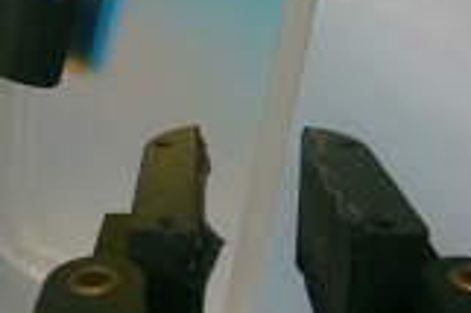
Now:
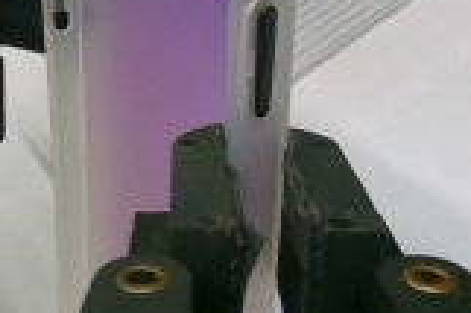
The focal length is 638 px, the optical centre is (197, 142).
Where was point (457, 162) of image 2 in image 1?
out of view
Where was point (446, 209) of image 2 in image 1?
out of view
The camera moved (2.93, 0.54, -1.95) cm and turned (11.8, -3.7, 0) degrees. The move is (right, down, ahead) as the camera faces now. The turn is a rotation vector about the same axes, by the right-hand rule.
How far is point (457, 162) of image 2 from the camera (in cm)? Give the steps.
Match in image 1: out of view, so can't triangulate
Estimated depth ≈ 27.9 cm
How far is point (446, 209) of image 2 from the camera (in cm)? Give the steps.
Match in image 1: out of view, so can't triangulate
Estimated depth ≈ 26.4 cm
